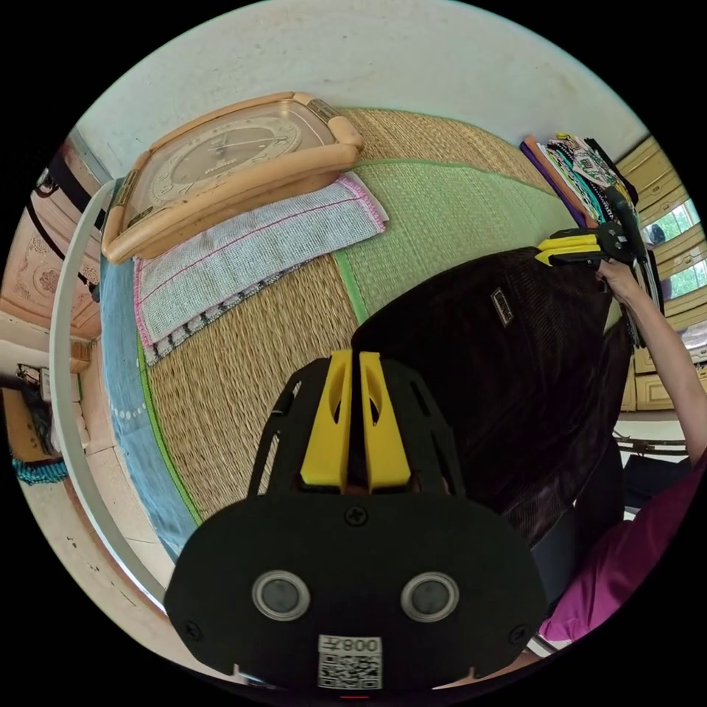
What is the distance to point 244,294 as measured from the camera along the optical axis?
0.199 metres

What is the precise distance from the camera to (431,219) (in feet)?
0.816

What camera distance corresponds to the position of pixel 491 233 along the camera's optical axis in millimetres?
268

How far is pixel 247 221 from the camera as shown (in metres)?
0.190

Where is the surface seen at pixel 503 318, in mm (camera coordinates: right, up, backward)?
(197, 55, -232)

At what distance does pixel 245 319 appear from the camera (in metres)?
0.201

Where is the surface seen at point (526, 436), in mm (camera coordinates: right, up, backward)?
(241, -108, -221)

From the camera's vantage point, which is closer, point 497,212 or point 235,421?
point 235,421

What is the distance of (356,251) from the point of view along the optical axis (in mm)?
225

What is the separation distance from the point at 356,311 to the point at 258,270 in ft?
0.370

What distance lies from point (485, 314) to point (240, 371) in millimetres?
295

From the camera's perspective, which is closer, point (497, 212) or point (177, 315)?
point (177, 315)

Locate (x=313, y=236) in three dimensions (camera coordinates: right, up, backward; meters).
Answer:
(-0.046, 0.135, -0.202)

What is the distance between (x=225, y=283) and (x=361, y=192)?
0.198 meters

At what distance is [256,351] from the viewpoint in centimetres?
20.0

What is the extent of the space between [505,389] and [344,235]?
27.4 cm

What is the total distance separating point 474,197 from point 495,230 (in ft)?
0.249

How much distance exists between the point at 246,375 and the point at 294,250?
0.463 feet

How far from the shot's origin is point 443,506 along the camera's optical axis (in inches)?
1.87

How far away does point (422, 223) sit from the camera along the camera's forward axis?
0.245 m
